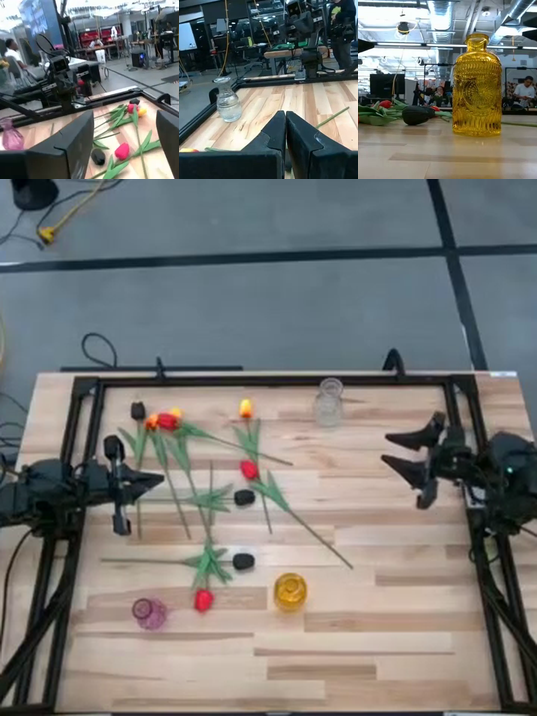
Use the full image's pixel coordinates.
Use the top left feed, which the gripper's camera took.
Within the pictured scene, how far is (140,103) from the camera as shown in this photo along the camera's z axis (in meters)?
0.714

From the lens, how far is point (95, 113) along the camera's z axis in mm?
708

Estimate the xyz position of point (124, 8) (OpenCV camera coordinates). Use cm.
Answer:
(118.8, -272.9, 532.4)

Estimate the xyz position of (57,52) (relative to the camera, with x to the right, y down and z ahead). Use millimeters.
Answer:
(-115, -139, 625)

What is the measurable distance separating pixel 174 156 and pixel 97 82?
4.331 m

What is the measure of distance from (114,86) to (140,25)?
283.5 centimetres

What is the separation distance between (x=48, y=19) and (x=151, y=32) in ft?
15.239

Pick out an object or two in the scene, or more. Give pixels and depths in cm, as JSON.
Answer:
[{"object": "flowers", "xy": [123, 149], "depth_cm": 41.1}, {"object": "pink vase", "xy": [11, 135], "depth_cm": 54.4}]

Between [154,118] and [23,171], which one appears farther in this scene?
[154,118]

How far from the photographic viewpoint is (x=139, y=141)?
0.450 m

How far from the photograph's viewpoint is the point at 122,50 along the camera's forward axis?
5.905m

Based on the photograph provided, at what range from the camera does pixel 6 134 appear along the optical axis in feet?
1.773

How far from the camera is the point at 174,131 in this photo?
0.250 feet

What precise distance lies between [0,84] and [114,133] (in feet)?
3.101

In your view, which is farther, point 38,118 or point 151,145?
point 38,118

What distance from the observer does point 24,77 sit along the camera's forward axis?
1.338 metres

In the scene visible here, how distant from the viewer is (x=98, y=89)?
3.931 meters

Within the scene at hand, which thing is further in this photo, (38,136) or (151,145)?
(38,136)
